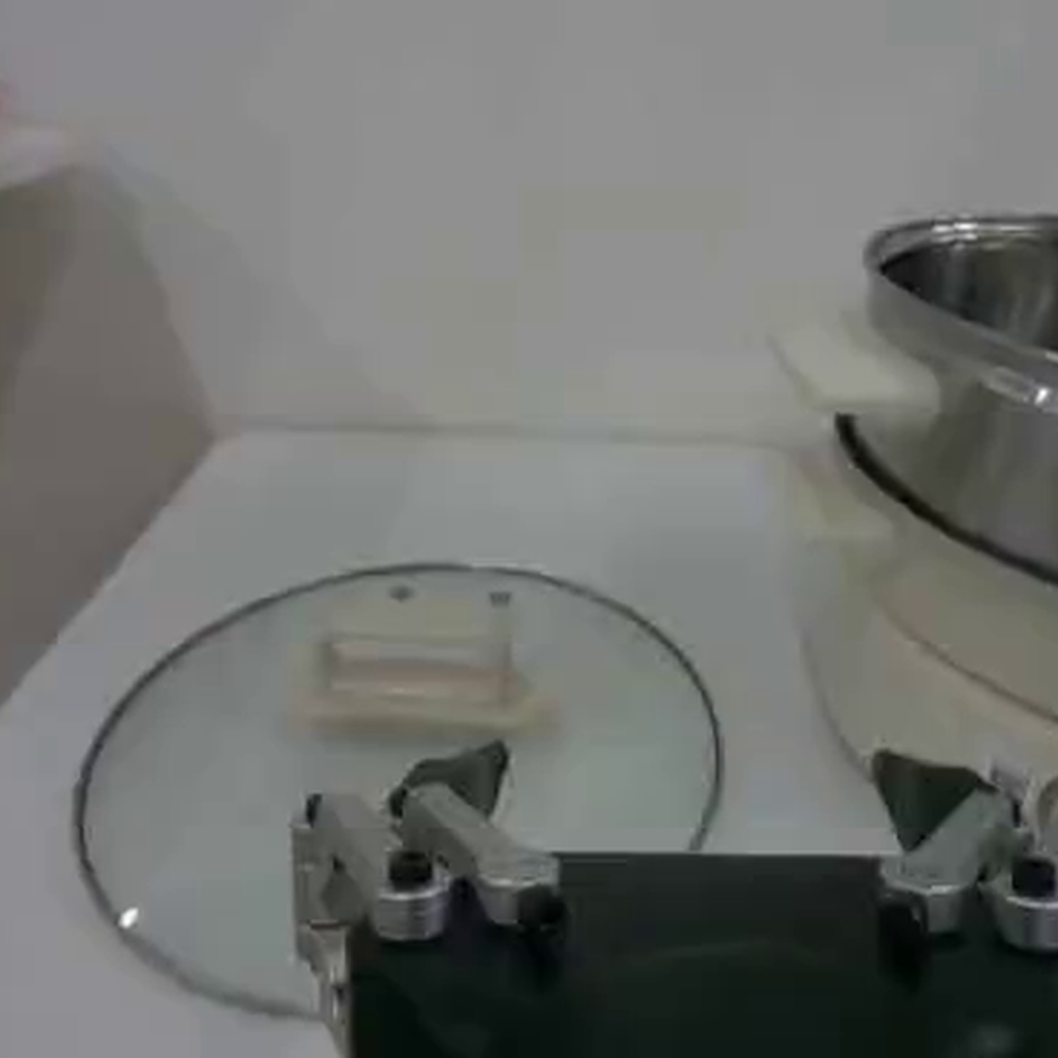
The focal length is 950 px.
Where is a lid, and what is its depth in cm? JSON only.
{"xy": [389, 665], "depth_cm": 44.3}
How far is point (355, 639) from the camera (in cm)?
43.8
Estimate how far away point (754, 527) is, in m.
0.637
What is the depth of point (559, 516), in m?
0.640
